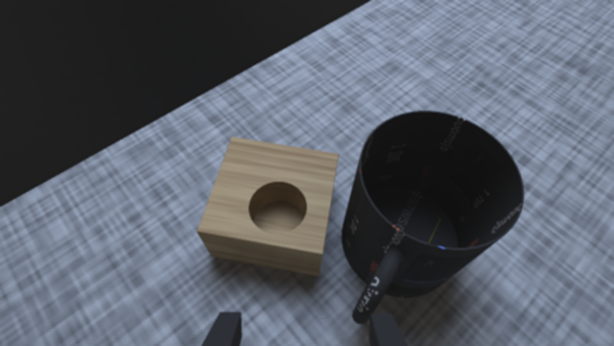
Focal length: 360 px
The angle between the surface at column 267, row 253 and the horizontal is 90 degrees.
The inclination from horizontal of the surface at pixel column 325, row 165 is 0 degrees.
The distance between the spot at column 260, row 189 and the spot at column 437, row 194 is 14.8 cm.
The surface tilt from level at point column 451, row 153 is 90 degrees.
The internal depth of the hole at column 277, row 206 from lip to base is 3.1 cm.
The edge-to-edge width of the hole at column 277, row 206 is 4.2 cm.
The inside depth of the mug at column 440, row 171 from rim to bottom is 9.7 cm.
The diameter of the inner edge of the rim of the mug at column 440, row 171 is 9.3 cm.
